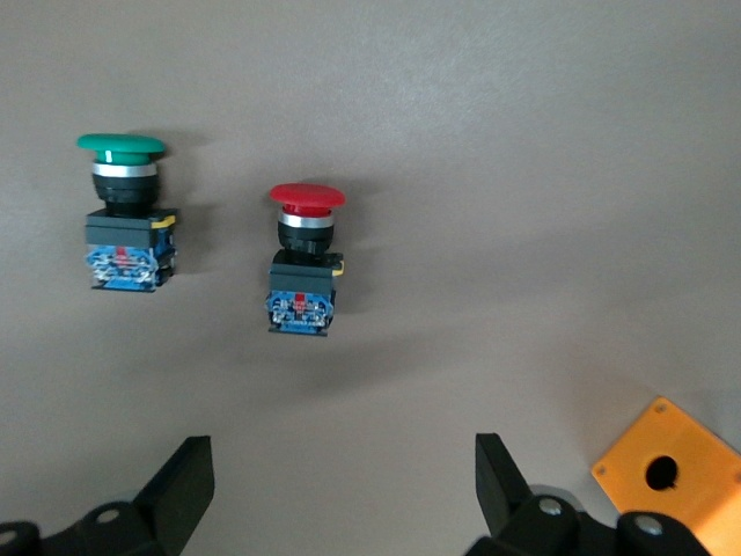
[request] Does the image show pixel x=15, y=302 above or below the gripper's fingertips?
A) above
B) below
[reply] A) above
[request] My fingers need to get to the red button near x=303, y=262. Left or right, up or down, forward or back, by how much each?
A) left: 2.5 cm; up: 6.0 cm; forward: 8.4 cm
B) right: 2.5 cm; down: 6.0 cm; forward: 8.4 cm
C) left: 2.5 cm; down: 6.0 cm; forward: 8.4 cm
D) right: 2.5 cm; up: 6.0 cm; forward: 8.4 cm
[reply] A) left: 2.5 cm; up: 6.0 cm; forward: 8.4 cm
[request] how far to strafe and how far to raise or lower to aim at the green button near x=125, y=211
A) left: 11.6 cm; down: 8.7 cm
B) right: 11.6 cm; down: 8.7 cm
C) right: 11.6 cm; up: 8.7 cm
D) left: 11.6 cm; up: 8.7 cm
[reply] D) left: 11.6 cm; up: 8.7 cm
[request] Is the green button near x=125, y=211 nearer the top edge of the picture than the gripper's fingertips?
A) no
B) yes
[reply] B) yes
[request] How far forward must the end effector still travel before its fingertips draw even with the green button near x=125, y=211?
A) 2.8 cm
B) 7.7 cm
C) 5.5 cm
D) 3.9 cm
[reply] B) 7.7 cm
